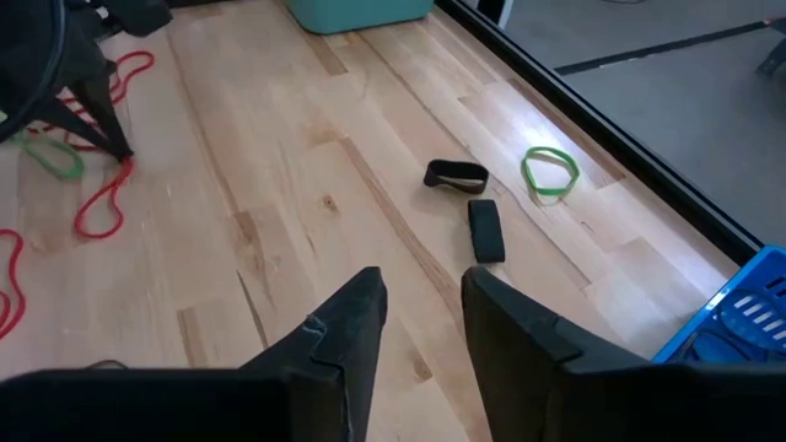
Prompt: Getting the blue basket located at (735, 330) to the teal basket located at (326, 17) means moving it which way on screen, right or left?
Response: left

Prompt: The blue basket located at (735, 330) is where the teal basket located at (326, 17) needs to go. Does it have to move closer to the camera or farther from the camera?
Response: closer

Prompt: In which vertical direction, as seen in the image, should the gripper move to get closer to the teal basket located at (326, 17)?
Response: up

